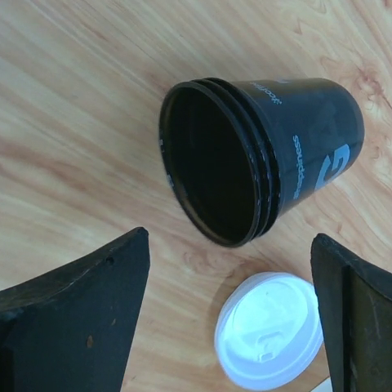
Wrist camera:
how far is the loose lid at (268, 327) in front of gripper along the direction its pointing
0.016 m from the fingertips.
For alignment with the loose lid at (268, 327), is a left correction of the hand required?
No
